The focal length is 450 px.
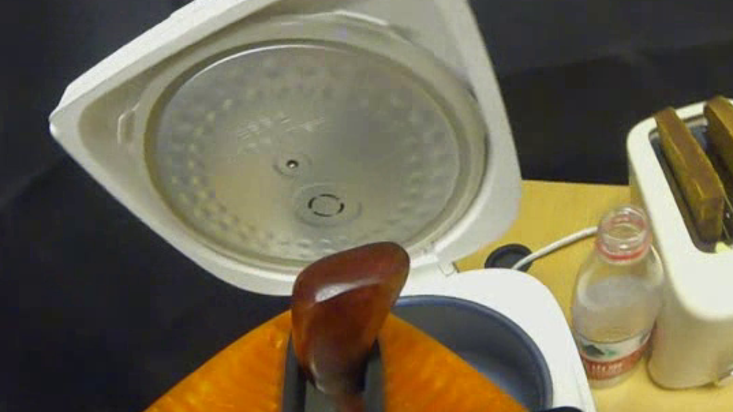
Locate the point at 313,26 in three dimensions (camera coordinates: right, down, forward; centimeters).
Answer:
(-2.0, -7.8, 15.5)

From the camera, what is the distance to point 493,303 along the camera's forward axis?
0.903 ft

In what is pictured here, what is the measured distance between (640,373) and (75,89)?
1.578ft

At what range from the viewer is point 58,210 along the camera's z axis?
662 millimetres

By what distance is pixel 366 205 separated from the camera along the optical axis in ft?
0.776

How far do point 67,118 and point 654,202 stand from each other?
0.364 meters

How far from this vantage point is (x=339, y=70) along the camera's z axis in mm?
173

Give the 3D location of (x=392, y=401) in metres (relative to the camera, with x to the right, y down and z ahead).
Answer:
(0.007, 0.056, 0.099)

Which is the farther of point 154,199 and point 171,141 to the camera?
point 154,199

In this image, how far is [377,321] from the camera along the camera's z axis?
0.357 feet

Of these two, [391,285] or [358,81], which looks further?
[358,81]

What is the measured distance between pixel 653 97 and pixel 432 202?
381mm

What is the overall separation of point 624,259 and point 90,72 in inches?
12.27

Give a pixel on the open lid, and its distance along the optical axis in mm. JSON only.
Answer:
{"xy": [299, 157], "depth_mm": 212}

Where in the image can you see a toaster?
(728,246)

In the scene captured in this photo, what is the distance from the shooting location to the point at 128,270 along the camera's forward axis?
0.785 m

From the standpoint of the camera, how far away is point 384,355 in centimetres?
12.0

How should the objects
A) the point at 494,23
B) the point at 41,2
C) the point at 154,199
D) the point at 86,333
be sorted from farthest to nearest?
the point at 86,333
the point at 41,2
the point at 494,23
the point at 154,199

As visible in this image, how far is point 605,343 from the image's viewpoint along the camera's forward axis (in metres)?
0.261

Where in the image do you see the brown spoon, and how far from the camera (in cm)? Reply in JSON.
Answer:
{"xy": [346, 307], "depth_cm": 10.2}

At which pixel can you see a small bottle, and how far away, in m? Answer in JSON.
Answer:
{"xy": [617, 299], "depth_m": 0.244}
